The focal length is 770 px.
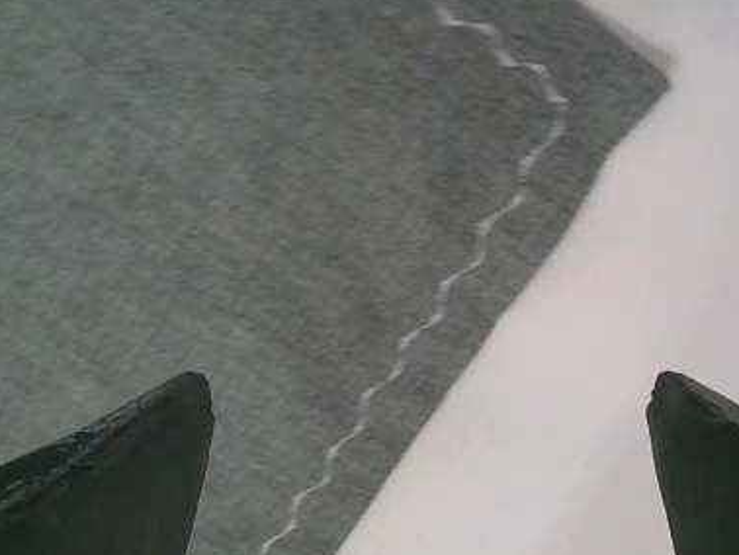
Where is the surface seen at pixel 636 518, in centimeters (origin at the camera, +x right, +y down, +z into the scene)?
(9.5, 8.6, 26.1)

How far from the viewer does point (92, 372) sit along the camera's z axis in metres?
0.241

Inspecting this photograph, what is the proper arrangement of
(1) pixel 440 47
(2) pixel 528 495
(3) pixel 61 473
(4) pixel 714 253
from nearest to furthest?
(3) pixel 61 473, (1) pixel 440 47, (4) pixel 714 253, (2) pixel 528 495

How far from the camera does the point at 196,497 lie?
14.1cm

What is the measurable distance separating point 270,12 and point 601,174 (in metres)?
0.102

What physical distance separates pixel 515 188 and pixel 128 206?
4.35 inches

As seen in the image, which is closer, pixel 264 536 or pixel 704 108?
pixel 704 108

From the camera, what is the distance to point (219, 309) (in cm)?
23.4

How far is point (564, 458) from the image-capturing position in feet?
0.829

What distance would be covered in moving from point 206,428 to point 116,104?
0.107 m

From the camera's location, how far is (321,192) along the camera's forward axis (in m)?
0.222

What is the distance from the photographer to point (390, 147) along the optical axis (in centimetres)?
21.6

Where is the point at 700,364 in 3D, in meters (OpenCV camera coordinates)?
(0.108, 0.028, 0.240)

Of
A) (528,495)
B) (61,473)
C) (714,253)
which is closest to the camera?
(61,473)

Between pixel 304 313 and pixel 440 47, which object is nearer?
pixel 440 47

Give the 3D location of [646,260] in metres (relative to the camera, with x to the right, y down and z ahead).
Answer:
(0.085, -0.005, 0.228)

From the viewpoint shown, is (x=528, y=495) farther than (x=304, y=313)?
Yes

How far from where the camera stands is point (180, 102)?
0.213 m

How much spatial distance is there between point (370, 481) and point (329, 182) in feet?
0.334

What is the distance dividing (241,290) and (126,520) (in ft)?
0.415

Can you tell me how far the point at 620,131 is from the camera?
215 millimetres

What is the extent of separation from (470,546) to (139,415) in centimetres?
17.9

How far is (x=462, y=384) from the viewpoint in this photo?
24.3 cm
